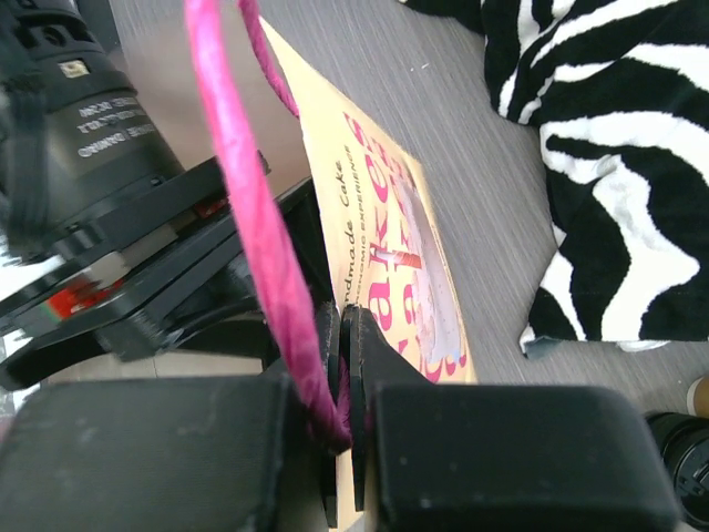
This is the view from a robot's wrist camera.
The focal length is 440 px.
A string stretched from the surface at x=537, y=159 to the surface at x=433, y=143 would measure 12 cm.
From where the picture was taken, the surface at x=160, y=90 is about 49 cm away.
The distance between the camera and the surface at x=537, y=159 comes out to 50 cm.
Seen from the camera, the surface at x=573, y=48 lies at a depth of 40 cm.
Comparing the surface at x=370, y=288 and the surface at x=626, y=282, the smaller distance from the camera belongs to the surface at x=370, y=288.
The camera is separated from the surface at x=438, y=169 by 48 cm.
